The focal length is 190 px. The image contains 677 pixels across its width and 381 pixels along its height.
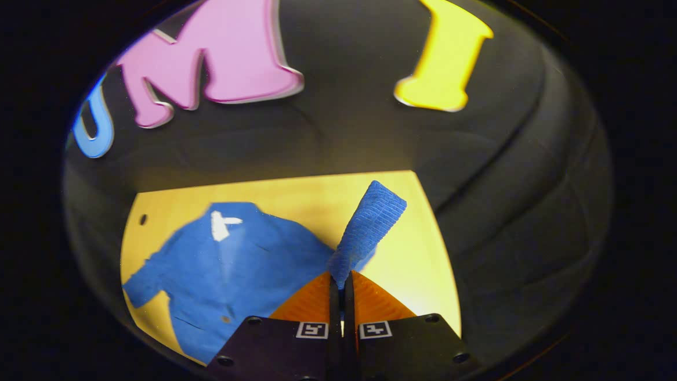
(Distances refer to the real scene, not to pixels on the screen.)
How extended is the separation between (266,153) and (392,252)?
0.397 metres

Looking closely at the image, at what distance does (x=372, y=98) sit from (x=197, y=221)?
0.558m

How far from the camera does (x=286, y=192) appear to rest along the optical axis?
50.6 cm

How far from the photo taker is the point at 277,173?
0.498 meters

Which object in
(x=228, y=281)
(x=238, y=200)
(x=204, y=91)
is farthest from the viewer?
(x=238, y=200)

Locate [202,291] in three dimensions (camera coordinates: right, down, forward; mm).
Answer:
(-326, 278, 297)

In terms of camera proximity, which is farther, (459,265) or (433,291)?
(459,265)

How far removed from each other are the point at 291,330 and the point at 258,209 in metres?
0.446

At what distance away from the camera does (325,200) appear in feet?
1.630

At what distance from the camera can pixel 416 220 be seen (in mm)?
465

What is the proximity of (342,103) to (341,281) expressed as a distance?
11.97 inches

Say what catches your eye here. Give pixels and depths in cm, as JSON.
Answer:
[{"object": "table", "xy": [282, 193], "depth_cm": 50.5}]

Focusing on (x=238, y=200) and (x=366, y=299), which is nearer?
(x=366, y=299)

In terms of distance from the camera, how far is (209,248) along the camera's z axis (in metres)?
0.377

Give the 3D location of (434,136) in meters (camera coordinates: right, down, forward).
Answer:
(0.243, -0.155, 0.408)

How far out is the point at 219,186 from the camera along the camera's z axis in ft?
1.662

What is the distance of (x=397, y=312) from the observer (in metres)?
0.075

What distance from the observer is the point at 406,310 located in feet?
0.249
